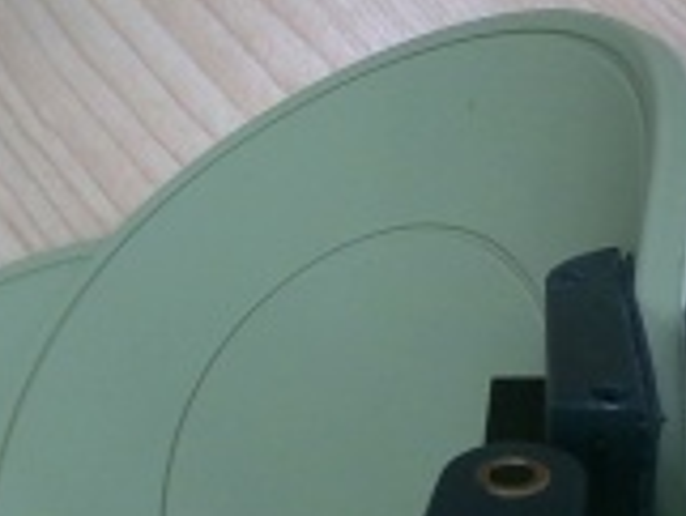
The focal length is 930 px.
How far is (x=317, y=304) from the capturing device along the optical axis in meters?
0.156

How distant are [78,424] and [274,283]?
4.2 cm

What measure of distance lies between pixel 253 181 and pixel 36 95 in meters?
0.085

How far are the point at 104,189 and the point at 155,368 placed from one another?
6.6 centimetres

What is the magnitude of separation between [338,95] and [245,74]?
56 millimetres

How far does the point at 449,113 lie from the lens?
16.0 cm

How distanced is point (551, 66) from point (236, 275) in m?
0.065

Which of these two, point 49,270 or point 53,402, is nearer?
point 53,402

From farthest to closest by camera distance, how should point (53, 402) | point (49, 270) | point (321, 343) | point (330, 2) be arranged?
point (330, 2) → point (49, 270) → point (53, 402) → point (321, 343)

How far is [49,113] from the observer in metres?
0.234

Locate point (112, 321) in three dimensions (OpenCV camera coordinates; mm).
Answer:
(-39, 11, 179)

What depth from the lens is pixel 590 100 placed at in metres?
0.141

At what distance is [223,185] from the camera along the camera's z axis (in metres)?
0.179

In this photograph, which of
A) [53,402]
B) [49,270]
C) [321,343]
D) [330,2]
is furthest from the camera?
[330,2]

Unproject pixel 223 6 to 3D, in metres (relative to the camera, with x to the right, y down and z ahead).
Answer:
(-0.027, -0.060, 0.232)

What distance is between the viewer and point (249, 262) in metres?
0.170

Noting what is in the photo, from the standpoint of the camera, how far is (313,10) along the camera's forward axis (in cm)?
22.5

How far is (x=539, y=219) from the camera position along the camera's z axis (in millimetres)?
135

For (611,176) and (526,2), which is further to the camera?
(526,2)

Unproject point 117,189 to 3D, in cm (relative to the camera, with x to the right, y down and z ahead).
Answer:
(-4.8, -1.5, 22.2)

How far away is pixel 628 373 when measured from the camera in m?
0.076

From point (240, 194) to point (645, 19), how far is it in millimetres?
97

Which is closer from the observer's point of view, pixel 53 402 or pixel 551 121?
pixel 551 121
